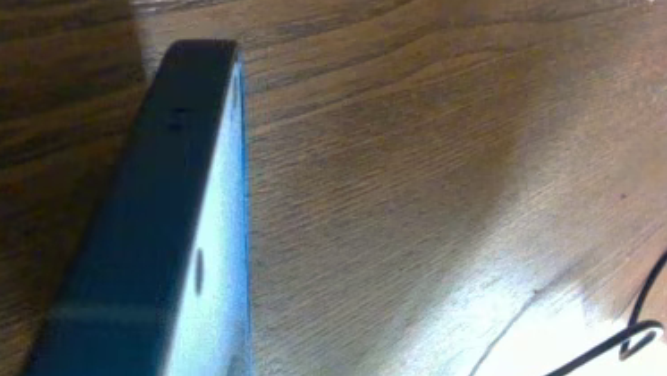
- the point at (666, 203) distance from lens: 35.8 cm
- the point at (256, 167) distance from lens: 10.2 cm
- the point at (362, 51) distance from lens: 11.0 cm
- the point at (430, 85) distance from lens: 13.0 cm
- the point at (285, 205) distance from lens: 11.2 cm
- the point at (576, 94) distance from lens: 19.2 cm
